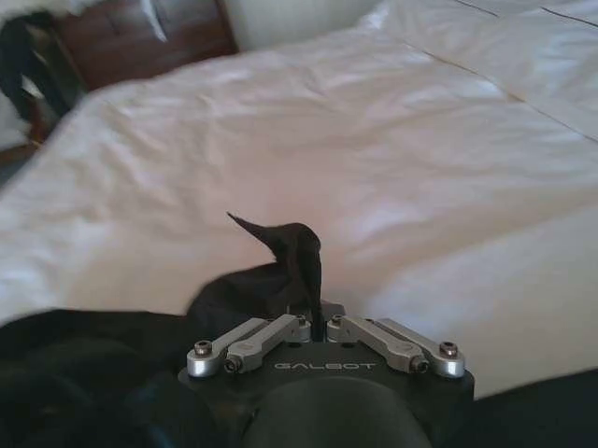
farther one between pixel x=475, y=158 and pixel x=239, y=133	Pixel x=239, y=133
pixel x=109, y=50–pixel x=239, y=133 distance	2391 mm
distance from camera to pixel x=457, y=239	386 mm
